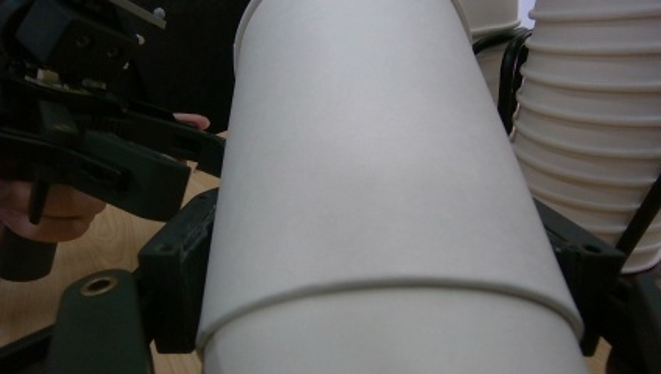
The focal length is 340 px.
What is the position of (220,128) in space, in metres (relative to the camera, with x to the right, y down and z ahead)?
(-0.401, -0.213, 1.247)

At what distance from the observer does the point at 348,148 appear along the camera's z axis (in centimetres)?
6.7

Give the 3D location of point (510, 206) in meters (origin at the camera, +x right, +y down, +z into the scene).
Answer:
(0.037, 0.004, 0.068)

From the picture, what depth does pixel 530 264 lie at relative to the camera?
0.202ft

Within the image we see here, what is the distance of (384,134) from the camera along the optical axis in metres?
0.07

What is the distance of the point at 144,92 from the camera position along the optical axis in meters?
1.07

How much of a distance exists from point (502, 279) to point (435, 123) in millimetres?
33

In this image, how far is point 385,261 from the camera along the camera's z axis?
0.184 ft

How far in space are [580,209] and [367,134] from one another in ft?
0.52

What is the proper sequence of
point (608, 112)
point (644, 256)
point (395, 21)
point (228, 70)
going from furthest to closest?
point (228, 70) > point (644, 256) > point (608, 112) > point (395, 21)

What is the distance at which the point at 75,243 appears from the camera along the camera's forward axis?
0.29 m

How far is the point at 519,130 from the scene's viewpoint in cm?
18.4

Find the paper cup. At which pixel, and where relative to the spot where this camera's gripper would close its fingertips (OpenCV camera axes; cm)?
[374,203], offset (-0.1, -0.3, -5.1)

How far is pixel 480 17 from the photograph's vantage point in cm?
19.7

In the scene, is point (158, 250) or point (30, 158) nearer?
point (158, 250)

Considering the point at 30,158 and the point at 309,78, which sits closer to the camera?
the point at 309,78

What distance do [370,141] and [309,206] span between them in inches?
0.70

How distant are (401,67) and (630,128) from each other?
13.1 cm
